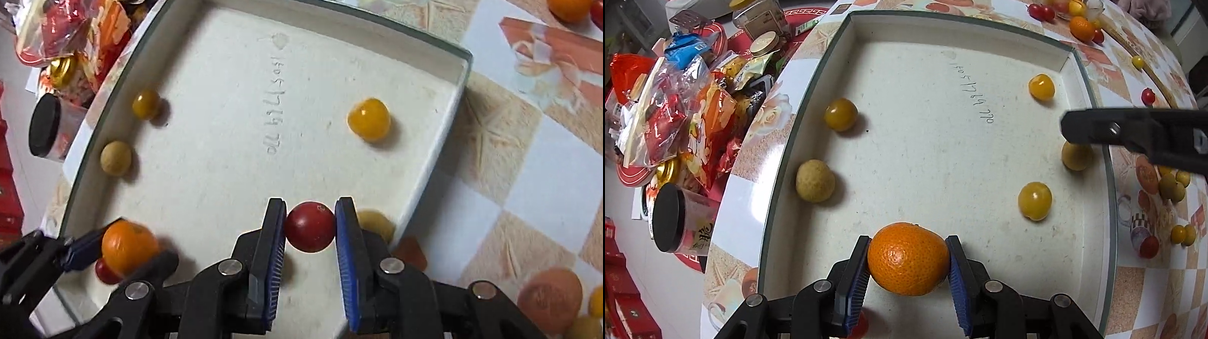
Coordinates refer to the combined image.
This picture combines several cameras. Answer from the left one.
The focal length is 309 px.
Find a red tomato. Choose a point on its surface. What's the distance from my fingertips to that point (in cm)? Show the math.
Where the fingertips would meet: pixel (311, 215), depth ≈ 12.9 cm
Red tomato: pixel (312, 226), depth ≈ 10.7 cm
Forward = object depth − fingertip depth = 10.7 − 12.9 = -2.2 cm
Right of the fingertips ≈ 0.0 cm
Down from the fingertips ≈ -0.2 cm
Distance = √(forward² + right² + down²) = √((-2.2)² + 0.0² + (-0.2)²) = 2.2 cm
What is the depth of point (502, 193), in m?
0.14
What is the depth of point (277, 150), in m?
0.18
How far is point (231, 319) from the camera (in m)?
0.06
